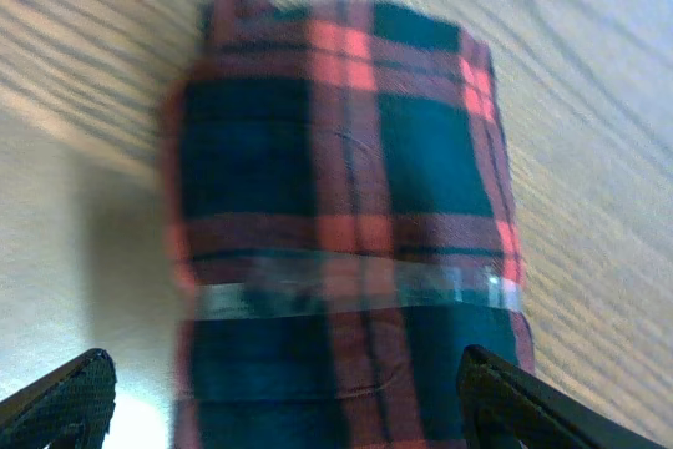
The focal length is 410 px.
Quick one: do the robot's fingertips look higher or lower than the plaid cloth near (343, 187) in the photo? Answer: lower
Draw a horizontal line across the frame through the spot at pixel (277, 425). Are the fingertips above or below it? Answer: above
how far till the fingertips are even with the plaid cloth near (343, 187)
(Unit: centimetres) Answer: 7.3 cm
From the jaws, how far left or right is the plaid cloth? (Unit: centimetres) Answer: right 2.5 cm
